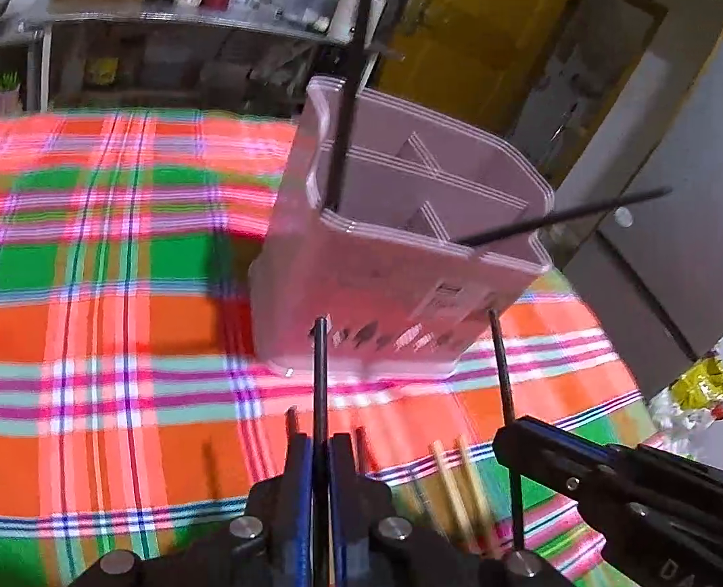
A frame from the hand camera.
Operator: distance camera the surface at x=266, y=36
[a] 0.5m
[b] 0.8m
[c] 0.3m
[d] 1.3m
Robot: d
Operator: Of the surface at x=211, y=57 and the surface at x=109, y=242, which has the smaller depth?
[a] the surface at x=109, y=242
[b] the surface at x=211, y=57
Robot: a
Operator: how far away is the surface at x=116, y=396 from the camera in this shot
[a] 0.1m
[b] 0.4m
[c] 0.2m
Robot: c
